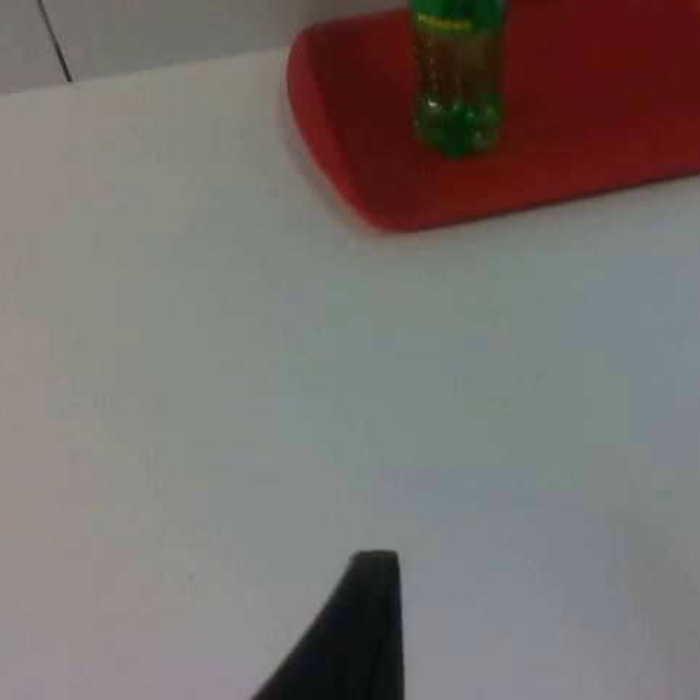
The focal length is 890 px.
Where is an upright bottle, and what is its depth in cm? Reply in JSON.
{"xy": [458, 88], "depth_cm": 58.9}
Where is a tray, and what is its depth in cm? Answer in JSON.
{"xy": [607, 137], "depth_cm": 63.6}
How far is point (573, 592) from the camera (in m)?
0.423
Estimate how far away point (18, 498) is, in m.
0.462
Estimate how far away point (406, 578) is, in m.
0.429
